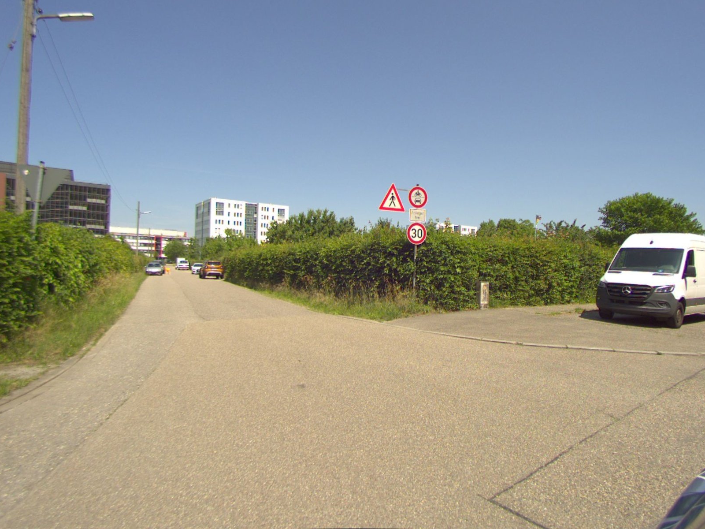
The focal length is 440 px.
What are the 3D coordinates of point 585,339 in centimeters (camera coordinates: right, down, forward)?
(451, 139, 839)

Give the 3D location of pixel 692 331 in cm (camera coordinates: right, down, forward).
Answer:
(834, 157, 1060)

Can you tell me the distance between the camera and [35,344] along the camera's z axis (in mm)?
6609

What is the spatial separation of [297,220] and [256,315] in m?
17.2

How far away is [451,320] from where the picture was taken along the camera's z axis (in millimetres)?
10480

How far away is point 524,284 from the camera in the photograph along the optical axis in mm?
14977

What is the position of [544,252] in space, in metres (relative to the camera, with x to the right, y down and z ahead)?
(6.89, -0.40, 15.57)

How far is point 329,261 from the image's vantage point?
51.9ft

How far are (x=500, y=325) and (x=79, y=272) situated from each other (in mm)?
9701

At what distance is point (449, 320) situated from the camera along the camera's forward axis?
1052 cm

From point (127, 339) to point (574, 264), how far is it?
15846mm

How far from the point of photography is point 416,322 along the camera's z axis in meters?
10.3

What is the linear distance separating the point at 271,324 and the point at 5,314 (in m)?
4.82

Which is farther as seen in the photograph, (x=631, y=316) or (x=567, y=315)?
(x=631, y=316)

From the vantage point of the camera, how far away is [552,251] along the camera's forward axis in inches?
635

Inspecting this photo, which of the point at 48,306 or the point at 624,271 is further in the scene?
the point at 624,271

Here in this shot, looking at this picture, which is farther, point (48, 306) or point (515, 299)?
point (515, 299)

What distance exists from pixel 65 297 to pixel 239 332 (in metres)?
4.15

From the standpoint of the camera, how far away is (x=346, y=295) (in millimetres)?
13746

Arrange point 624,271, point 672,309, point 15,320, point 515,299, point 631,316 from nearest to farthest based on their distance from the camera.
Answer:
point 15,320 < point 672,309 < point 624,271 < point 631,316 < point 515,299

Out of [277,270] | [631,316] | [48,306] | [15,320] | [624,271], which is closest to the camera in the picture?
[15,320]

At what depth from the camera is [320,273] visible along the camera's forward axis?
16.4m

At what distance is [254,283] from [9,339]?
19327 millimetres
